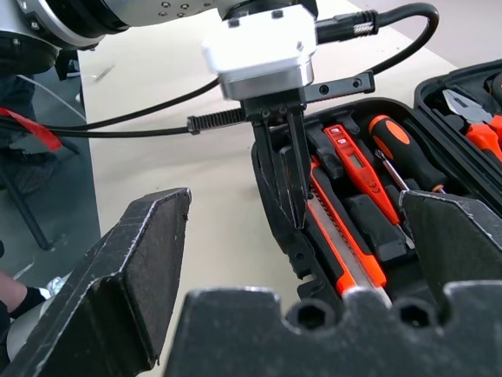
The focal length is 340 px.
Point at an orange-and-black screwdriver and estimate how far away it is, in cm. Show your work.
Position in the image: (394, 141)
Edges: (396, 166), (419, 146)
Apparent size = √((419 − 396)² + (166 − 146)²) = 30 px
Real size ≈ 2.3 cm
Depth = focal length × real size / apparent size = 340 × 2.3 / 30 = 26.1 cm
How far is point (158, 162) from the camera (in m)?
0.320
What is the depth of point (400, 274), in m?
0.212
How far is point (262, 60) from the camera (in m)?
0.139
